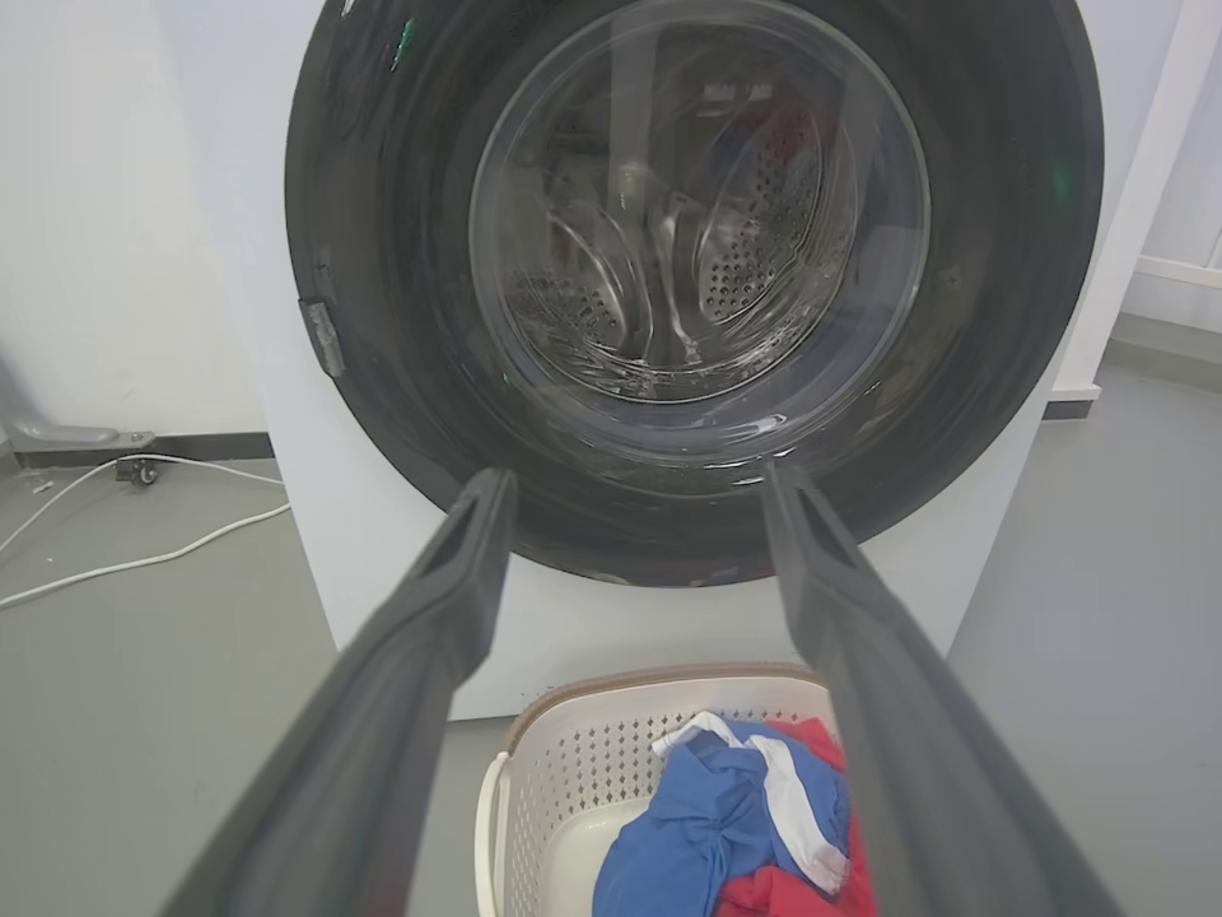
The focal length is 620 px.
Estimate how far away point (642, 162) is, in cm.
41.2
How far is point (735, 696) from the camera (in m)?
0.540
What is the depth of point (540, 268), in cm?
43.2
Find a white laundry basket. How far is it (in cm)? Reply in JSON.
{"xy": [573, 774], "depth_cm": 53.6}
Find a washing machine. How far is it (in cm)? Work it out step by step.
Position in the image: (652, 246)
Edges: (251, 359), (1052, 359)
Span in pixels = 1052 - 251 = 801 px
True span ~ 53.5 cm
Distance = focal length * true span / span in pixels = 620 * 53.5 / 801 = 41.4 cm
